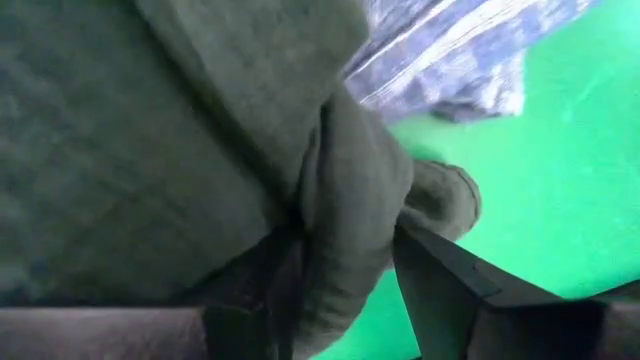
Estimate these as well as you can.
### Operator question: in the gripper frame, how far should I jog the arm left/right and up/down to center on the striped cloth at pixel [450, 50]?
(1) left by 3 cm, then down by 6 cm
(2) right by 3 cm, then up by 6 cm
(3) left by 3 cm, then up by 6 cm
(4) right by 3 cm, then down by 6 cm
2

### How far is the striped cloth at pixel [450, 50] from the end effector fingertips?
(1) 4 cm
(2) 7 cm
2

